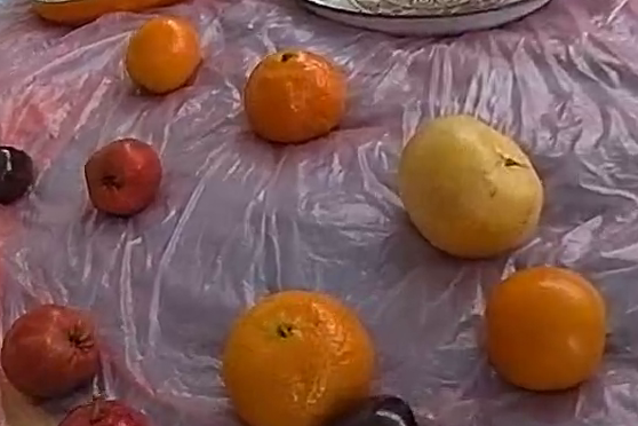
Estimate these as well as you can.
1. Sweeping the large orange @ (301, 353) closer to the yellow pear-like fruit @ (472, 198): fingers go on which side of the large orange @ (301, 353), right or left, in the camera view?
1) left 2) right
1
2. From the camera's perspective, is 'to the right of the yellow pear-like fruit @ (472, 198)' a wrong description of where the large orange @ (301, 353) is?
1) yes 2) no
1
